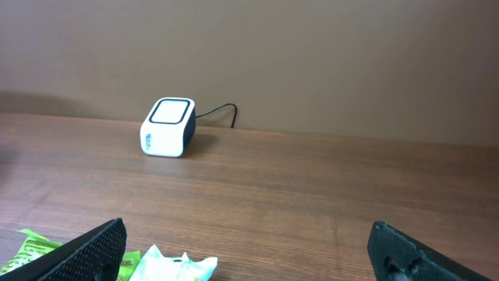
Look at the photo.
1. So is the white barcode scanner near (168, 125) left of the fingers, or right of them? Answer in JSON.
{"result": "left"}
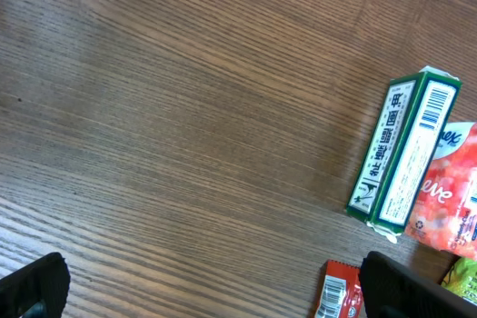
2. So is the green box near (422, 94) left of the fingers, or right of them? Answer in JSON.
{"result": "right"}
